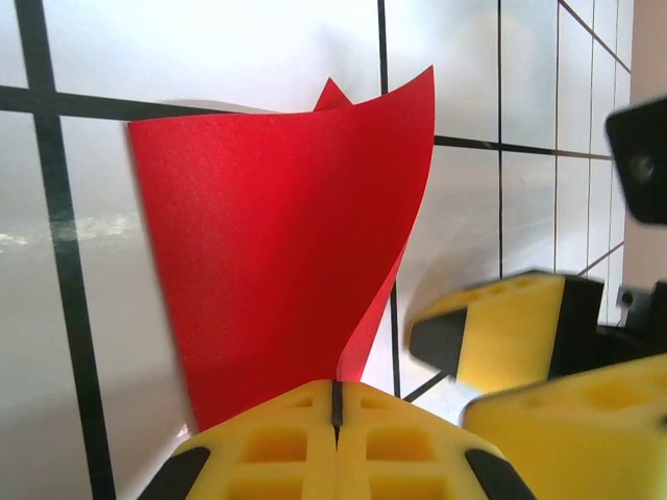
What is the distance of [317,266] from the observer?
116 mm

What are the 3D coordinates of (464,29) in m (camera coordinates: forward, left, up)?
(0.178, -0.058, 0.097)

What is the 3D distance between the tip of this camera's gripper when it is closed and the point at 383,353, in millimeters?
56

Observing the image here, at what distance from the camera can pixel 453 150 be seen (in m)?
0.18

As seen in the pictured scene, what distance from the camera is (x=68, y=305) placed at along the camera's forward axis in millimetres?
75

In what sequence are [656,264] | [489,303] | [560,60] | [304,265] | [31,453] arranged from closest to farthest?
[31,453] < [304,265] < [489,303] < [560,60] < [656,264]

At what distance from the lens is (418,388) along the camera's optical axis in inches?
6.55

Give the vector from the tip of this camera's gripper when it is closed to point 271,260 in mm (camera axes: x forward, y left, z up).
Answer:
(12, 17, 32)

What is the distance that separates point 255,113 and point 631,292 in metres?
0.16

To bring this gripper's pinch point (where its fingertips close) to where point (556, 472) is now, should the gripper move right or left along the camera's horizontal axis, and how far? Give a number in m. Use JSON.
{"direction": "right", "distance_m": 0.041}

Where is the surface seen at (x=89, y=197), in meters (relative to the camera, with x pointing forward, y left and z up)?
(0.076, 0.045, 0.010)

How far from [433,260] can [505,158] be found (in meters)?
0.09

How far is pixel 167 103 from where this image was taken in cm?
8.6

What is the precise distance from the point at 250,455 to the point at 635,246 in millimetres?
663

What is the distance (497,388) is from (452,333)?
0.03 meters

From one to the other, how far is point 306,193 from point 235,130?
1.00 inches

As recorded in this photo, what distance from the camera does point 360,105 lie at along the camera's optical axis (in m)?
0.12

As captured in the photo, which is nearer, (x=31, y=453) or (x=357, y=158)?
(x=31, y=453)

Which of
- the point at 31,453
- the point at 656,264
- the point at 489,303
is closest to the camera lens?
the point at 31,453

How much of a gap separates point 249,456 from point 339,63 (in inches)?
4.22

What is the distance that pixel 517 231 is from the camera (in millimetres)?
237

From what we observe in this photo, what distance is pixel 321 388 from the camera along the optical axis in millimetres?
86

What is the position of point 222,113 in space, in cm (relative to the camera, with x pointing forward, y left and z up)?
(9.6, 2.5, 3.2)

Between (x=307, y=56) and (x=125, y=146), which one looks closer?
(x=125, y=146)

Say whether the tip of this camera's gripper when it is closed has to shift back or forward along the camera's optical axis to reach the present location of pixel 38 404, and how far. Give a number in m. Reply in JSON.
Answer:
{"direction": "back", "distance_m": 0.021}

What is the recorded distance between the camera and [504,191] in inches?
8.65

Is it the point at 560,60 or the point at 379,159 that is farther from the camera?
the point at 560,60
